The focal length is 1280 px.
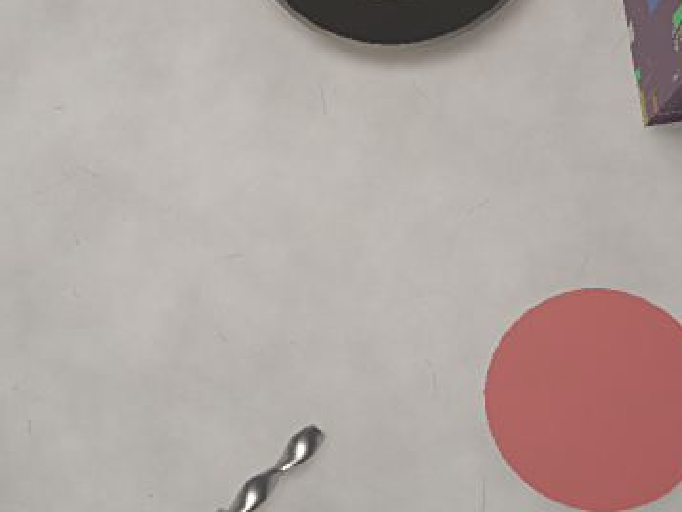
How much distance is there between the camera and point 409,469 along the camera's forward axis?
60.4 cm

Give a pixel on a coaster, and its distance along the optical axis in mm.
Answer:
(598, 400), 599 mm

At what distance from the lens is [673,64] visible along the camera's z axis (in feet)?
1.774

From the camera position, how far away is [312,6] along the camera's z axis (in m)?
0.613

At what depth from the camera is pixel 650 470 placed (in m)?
0.595

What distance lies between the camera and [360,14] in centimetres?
61.8
